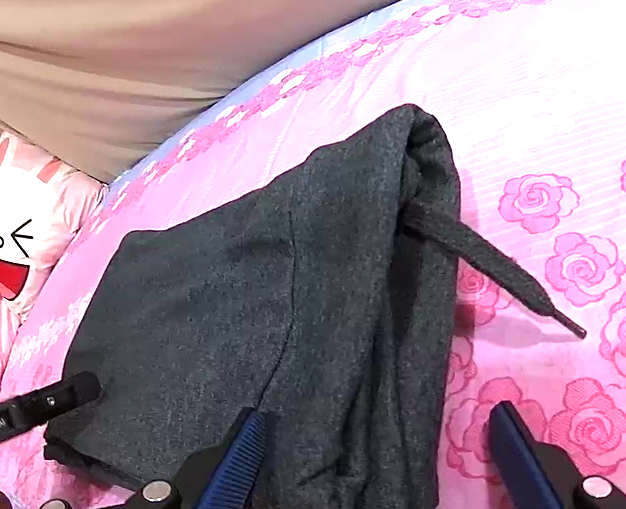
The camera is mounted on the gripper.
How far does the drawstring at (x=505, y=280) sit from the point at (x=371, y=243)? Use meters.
0.048 m.
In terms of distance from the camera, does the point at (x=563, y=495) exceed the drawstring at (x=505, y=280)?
No.
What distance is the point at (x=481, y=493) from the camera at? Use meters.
0.095 m.
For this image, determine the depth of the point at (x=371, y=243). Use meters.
0.132 m.
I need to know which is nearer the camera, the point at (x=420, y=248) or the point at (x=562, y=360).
The point at (x=562, y=360).
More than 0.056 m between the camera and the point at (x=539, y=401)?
Yes.
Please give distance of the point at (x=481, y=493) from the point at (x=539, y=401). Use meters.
0.035 m.
